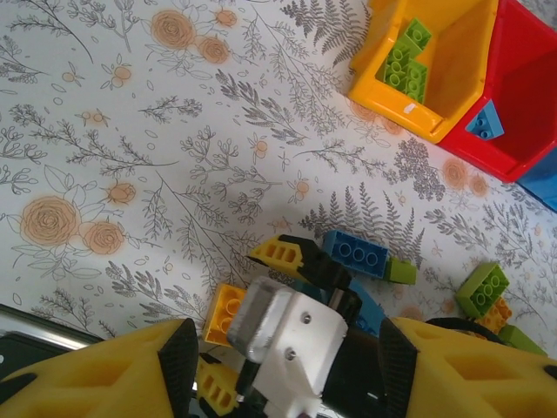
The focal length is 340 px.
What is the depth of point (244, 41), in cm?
34.2
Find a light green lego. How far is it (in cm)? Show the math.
Position in the image: (486, 283)
Edge pixels: (468, 278), (496, 300)
Size in the image = √((496 - 468)² + (300 - 278)²) = 36 px
True size ≈ 4.0 cm
Depth = focal length · true size / size in the image = 340 · 4.0 / 36 = 37.8 cm
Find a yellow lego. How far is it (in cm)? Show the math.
Position in the image: (229, 296)
Edge pixels: (215, 343), (231, 286)
Size in the image = √((231 - 215)² + (343 - 286)²) = 59 px
True size ≈ 4.8 cm
Depth = focal length · true size / size in the image = 340 · 4.8 / 59 = 27.7 cm
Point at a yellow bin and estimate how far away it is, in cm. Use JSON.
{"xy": [455, 56], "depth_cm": 39.2}
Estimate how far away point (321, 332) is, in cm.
18.8
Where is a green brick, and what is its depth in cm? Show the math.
Position in the image: (401, 272)
Edge pixels: (399, 282), (403, 260)
Size in the image = √((403 - 399)² + (282 - 260)²) = 22 px
True size ≈ 2.3 cm
Depth = focal length · true size / size in the image = 340 · 2.3 / 22 = 35.5 cm
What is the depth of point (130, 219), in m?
0.28
